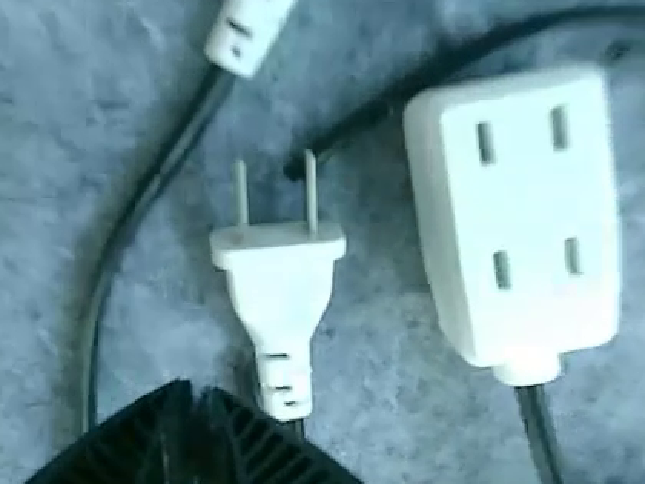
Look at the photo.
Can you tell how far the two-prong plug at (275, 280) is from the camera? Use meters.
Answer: 0.126 meters
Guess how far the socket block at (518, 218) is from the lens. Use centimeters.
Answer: 11.4 centimeters
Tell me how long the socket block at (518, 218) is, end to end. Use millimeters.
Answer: 55 millimeters
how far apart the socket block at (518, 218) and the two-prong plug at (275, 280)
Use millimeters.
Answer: 42 millimeters
